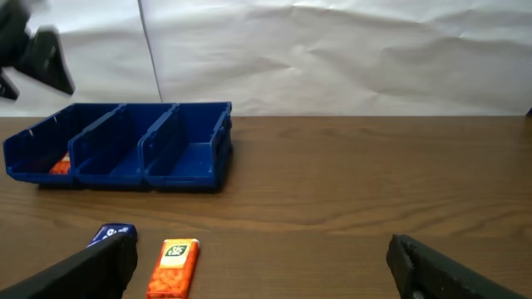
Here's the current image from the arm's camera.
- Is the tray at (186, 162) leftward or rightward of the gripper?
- Left
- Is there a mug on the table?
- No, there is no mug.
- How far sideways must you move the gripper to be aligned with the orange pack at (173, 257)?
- Left by 0.095 meters
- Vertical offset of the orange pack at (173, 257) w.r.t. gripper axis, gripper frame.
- Down by 0.150 meters
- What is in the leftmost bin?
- An orange-red item
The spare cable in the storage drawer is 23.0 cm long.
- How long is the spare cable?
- The spare cable is 23.0 cm long.
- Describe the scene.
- A row of three blue bins sits on a brown wood-grain table, with an orange pack and a dark blue item in front of them. A white sheet hangs behind the table. Dark gripper fingers show at the lower edges, and a blurry dark object is at the upper left.
